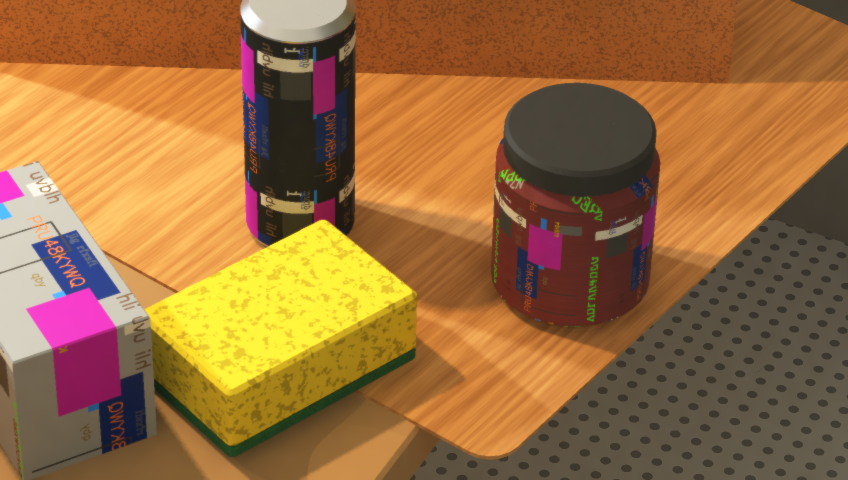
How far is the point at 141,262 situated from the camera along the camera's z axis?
137.9 cm

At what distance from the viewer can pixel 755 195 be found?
142.7cm

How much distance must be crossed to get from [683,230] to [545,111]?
123 mm

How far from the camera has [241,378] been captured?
1.26 m

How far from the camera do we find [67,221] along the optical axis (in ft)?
4.24

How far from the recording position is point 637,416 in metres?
2.27

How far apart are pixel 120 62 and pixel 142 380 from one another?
0.923ft

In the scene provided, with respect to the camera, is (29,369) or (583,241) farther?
(583,241)

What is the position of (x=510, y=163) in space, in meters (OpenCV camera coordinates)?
(0.040, -0.035, 1.309)

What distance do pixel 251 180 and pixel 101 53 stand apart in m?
0.17

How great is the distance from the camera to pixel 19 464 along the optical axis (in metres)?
1.26

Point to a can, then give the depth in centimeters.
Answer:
(298,115), 132.6 centimeters

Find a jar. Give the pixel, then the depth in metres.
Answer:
[575, 204], 1.297 metres

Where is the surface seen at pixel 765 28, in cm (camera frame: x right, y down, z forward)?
(18.3, -11.3, 153.6)

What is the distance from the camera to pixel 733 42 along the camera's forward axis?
1525mm

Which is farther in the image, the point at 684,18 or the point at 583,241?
the point at 684,18

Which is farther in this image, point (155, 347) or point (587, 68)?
point (587, 68)

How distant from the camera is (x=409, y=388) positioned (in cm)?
131.5

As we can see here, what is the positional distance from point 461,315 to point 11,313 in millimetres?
225
